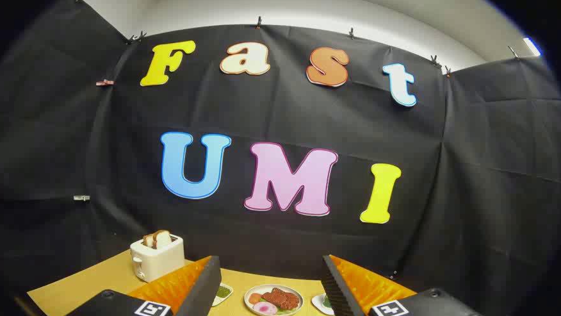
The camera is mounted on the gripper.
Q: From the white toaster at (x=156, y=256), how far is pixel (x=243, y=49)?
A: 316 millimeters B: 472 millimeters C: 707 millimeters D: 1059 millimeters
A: D
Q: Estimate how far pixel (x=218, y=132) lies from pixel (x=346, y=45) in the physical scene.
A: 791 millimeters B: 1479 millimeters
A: A
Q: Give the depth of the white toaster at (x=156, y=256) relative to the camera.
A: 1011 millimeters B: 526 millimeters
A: B
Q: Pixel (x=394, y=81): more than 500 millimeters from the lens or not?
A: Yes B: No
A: A
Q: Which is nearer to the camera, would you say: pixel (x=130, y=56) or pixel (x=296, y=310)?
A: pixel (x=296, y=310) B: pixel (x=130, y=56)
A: A
